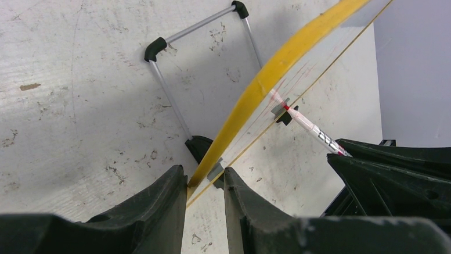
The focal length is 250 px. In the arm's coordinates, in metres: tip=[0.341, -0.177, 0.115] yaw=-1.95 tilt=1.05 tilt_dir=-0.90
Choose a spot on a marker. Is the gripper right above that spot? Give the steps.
Marker: at (334, 147)
Going straight down, the gripper lands at: (131, 157)
Offset right in the picture: about 0.148 m
Offset up in the picture: about 0.009 m
Picture right, in the arm's axes = (cos(yaw), sin(yaw)) = (cos(-1.95), sin(-1.95)) = (-0.370, -0.929)
Picture up, in the arm's axes = (-sin(yaw), cos(yaw)) = (0.929, -0.370)
Move = offset right * picture right + offset up * picture up = 0.148 * (-0.370, -0.929) + 0.009 * (0.929, -0.370) = (-0.046, -0.141) m
Goal = tip + move = (0.341, -0.177) + (-0.046, -0.141) = (0.295, -0.318) m
Distance to move = sqrt((-0.046)^2 + (-0.141)^2) = 0.148 m
Lined up (within 0.02 m)? 0.148 >= 0.02, so no
